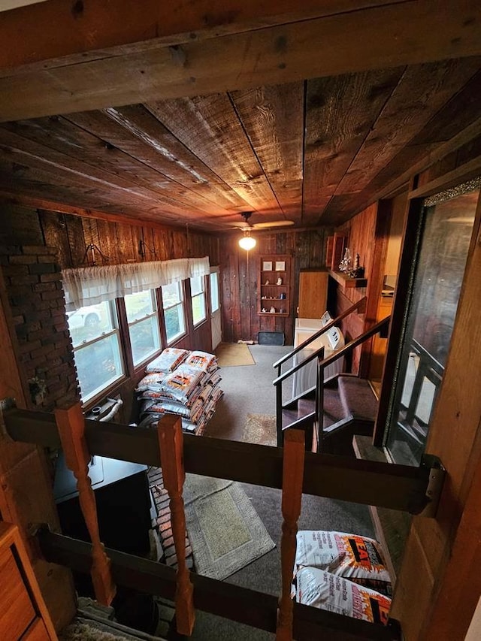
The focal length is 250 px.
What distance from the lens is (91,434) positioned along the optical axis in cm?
58

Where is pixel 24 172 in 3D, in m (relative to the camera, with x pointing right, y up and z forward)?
(-1.05, 0.72, 1.21)

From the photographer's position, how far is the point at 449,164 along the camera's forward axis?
108 centimetres

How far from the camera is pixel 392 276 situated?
3.39 metres

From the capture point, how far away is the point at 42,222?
1819 mm

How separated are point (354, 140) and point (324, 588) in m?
1.97

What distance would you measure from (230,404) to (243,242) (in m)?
2.49

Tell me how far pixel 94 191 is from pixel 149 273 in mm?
1386

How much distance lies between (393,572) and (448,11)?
1.80m

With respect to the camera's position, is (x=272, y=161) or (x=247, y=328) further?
(x=247, y=328)

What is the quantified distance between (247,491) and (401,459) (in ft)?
5.18

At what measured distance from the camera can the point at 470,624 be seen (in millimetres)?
470

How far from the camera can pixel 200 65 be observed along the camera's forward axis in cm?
51

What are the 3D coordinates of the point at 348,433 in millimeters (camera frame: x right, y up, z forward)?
(916, -964, 2123)

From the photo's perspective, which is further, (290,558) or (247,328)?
(247,328)

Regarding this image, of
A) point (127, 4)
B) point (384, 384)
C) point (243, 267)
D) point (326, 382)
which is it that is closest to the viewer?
point (127, 4)

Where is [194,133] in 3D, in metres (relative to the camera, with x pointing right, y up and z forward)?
(-0.17, 0.68, 0.90)

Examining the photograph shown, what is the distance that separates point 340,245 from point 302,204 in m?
1.75

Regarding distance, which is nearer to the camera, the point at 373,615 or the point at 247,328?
the point at 373,615

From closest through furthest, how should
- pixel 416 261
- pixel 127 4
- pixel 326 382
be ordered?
pixel 127 4
pixel 416 261
pixel 326 382

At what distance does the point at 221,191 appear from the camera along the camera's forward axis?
1718 mm

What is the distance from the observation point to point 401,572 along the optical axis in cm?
57

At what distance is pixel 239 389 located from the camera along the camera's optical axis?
4289 mm
